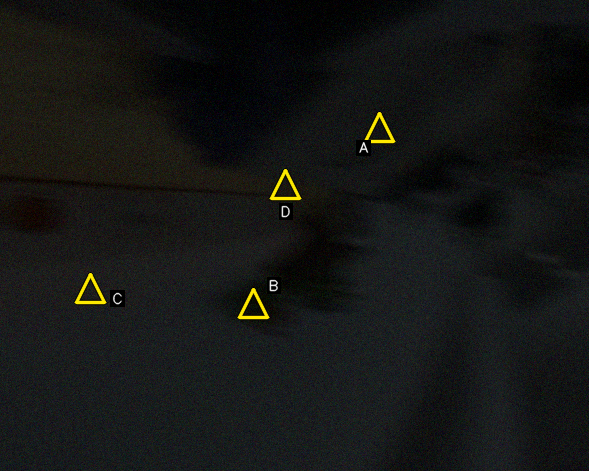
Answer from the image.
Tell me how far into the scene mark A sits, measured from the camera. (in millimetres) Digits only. 152
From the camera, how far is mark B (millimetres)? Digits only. 401
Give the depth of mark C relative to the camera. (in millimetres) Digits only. 140
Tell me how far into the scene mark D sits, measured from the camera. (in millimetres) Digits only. 283
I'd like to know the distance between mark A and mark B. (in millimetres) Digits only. 329
